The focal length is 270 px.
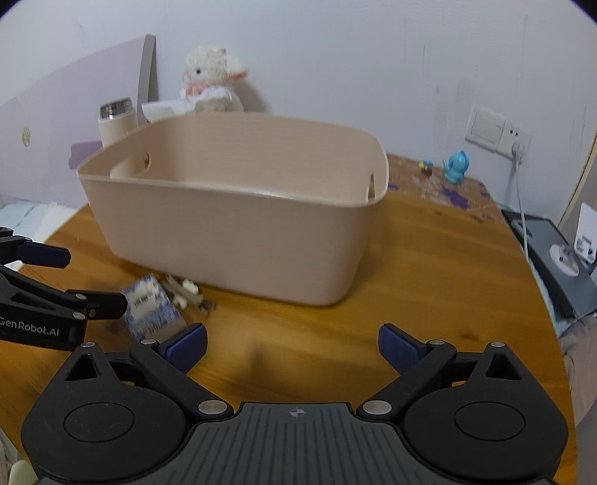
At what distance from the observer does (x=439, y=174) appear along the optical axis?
1.727ft

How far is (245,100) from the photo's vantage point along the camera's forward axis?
0.575m

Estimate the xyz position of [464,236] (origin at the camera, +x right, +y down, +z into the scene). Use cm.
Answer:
(25.2, -3.9, 36.4)

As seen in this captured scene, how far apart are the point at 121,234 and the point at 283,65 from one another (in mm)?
507

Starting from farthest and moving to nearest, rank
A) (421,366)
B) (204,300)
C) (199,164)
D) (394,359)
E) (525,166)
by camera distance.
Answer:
(525,166), (199,164), (204,300), (394,359), (421,366)

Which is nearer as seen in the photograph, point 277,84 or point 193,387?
point 193,387

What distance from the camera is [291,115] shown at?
0.580 m

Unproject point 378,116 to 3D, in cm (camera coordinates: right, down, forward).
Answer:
(17.9, -31.8, 53.4)

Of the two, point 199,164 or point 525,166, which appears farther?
point 525,166

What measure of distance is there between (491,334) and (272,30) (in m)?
0.666

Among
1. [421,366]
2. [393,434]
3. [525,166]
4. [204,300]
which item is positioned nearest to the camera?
[393,434]

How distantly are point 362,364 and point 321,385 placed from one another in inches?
1.56

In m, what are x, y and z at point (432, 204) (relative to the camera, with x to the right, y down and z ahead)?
(0.226, -0.096, 0.421)

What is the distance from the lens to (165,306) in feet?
0.704

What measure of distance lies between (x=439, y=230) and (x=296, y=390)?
0.998 ft

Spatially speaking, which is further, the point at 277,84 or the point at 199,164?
the point at 277,84

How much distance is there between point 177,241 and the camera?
214 mm

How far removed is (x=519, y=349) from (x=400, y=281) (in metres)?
0.164

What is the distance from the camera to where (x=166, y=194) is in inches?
7.02

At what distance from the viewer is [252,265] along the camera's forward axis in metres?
0.216

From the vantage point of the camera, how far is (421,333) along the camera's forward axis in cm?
23.9

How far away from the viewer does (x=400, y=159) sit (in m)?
0.559

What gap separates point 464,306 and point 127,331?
34.3cm
